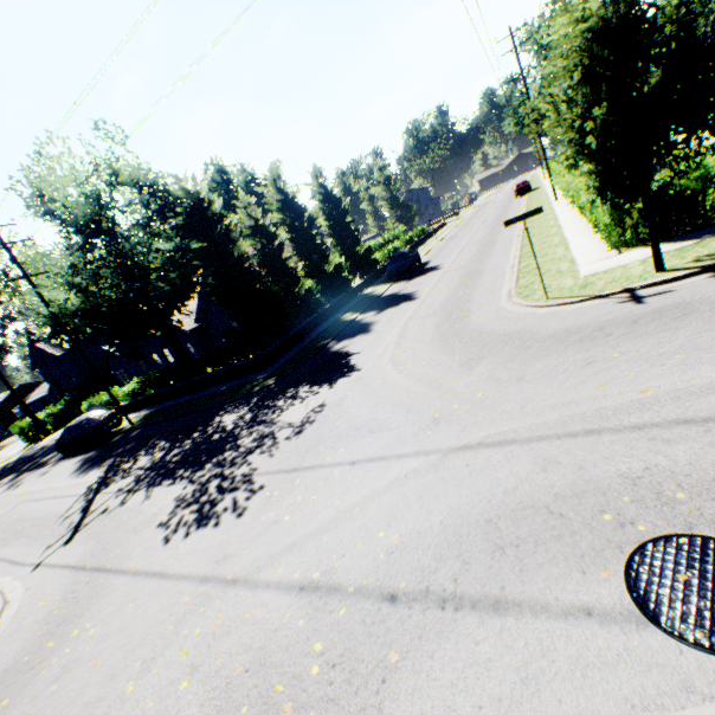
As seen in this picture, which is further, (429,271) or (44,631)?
(429,271)

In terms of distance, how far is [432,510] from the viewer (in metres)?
5.37

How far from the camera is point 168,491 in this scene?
10.3m

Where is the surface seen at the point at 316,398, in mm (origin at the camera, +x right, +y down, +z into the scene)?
(-1298, 1311, 12032)

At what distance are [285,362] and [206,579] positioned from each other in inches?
510

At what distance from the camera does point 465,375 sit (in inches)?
349

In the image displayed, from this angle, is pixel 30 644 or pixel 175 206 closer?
pixel 30 644

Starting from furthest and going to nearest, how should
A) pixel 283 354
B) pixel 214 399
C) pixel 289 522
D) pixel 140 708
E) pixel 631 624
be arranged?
pixel 283 354
pixel 214 399
pixel 289 522
pixel 140 708
pixel 631 624

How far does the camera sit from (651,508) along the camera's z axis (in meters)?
4.02

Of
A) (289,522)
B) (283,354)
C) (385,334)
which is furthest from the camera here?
(283,354)

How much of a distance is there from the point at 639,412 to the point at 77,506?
15.9 metres

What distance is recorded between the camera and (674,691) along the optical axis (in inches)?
106

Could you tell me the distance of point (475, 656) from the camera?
345 cm

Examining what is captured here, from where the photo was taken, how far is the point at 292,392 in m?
13.8

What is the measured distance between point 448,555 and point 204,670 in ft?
10.9

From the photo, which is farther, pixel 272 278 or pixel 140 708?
pixel 272 278

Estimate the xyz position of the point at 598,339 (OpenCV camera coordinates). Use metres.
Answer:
(4.92, -0.37, 7.76)

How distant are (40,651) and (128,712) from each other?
10.6 ft

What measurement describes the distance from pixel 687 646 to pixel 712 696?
1.07ft

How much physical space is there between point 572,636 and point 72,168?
25025 millimetres

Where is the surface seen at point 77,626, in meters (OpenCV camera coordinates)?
(-4.89, 4.71, 6.50)

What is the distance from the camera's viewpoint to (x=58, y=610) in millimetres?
7244

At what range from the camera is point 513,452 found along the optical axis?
5749 millimetres
